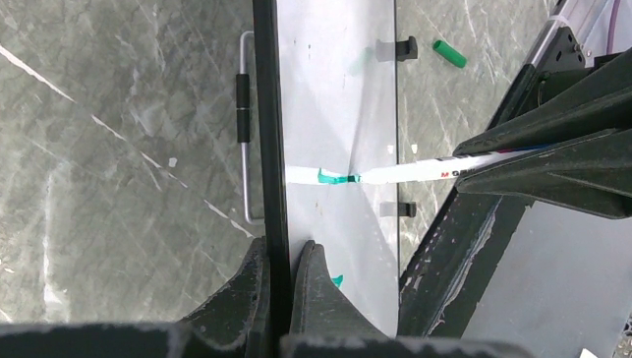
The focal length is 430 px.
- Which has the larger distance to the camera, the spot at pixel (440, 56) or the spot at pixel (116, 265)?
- My answer is the spot at pixel (440, 56).
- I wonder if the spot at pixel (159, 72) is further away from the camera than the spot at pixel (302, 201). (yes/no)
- Yes
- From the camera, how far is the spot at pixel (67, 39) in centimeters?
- Depth: 27.6 centimeters.
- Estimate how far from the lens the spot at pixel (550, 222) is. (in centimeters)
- Estimated at 57.8 centimeters.
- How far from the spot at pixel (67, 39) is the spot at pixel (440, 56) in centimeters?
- Straight line: 34.6 centimeters.
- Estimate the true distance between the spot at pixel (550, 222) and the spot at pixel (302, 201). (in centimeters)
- About 54.9 centimeters apart.
